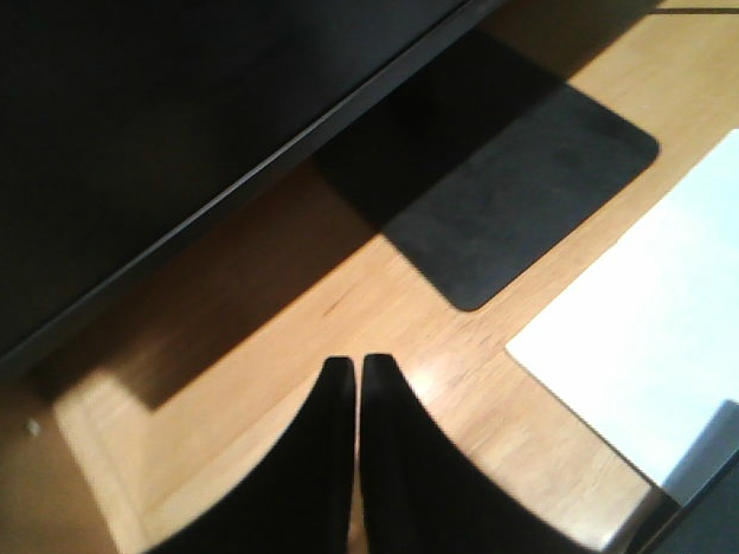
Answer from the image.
Tell me the distance from the camera to the stapler at column 718, row 488.
About 255 millimetres
The paper at column 655, row 346 vs the spot at pixel column 60, row 49: how much deeper into the scene is the first?
About 150 millimetres
the depth at the spot at pixel column 605, row 148?
About 391 millimetres
Please tell me the depth of the spot at pixel column 490, row 97 as seen from the camera.
About 428 millimetres
What's the as-the-crow-flies distance from the spot at pixel column 605, row 148 to the paper at column 655, row 346?
About 138 millimetres
Could you estimate how far the spot at pixel column 381, row 494 is from the camera?
About 79 millimetres
Depth-wise, the spot at pixel column 461, row 32 or the spot at pixel column 738, row 269: which comes first?
The spot at pixel column 461, row 32
